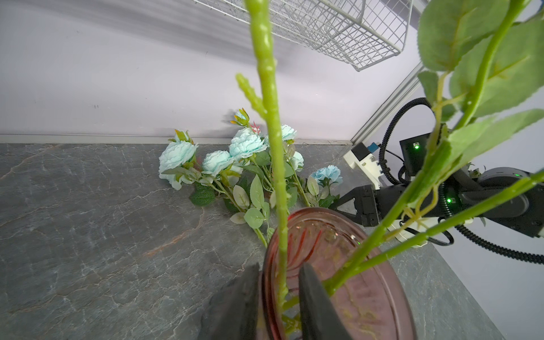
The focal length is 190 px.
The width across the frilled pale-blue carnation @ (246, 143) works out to 62 millimeters.
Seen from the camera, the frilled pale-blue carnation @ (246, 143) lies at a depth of 356 millimeters.
